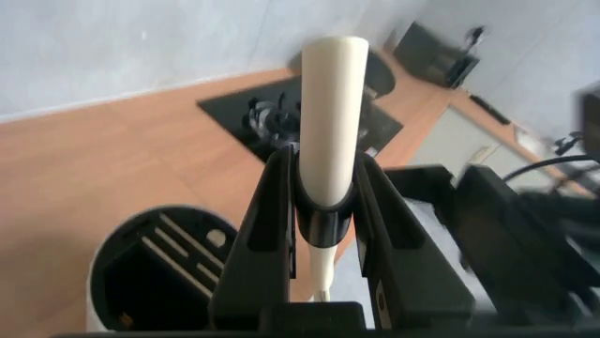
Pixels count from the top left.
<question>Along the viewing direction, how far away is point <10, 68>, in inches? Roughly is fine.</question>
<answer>about 19 inches</answer>
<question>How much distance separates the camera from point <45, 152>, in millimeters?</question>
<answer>about 495 millimeters</answer>
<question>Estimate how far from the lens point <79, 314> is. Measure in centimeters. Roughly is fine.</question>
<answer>about 37 centimeters</answer>
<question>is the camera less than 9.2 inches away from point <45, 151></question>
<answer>nope</answer>
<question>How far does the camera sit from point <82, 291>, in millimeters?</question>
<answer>about 387 millimeters</answer>
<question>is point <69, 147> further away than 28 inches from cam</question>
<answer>nope</answer>
